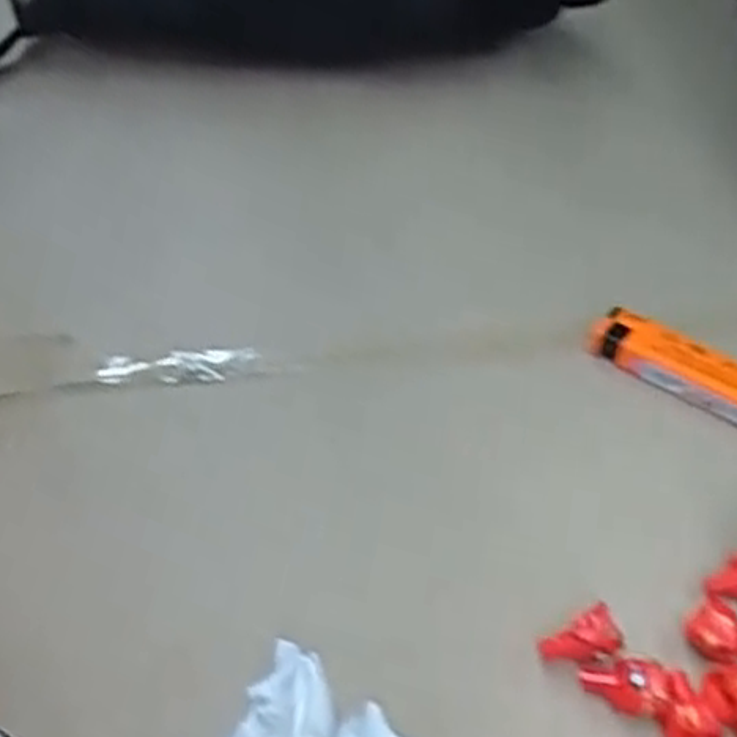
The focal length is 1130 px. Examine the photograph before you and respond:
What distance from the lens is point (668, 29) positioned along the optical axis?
0.580 m

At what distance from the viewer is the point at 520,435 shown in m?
0.428

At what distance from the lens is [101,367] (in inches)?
17.31

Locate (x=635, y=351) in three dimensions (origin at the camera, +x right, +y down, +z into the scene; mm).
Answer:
(102, -6, 432)

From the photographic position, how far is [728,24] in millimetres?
563

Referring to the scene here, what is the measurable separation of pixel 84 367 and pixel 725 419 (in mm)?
244

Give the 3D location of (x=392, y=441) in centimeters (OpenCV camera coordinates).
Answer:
(0.9, 2.8, 42.7)

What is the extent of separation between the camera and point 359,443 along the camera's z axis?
424 mm

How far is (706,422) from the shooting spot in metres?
0.419

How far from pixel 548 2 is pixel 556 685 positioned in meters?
0.341

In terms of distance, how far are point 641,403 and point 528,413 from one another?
0.044 m

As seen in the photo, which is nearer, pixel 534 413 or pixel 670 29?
pixel 534 413

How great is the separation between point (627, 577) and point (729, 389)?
8.6 cm

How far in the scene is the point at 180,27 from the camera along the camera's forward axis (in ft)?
1.899

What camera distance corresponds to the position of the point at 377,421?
434 mm

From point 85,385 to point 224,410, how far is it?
56 millimetres

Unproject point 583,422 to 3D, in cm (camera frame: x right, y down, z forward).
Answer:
(8.3, 2.1, 43.8)

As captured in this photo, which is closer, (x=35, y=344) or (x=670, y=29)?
(x=35, y=344)

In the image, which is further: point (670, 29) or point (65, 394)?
point (670, 29)

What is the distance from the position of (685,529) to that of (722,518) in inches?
0.57

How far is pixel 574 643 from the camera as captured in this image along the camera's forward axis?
35.0cm
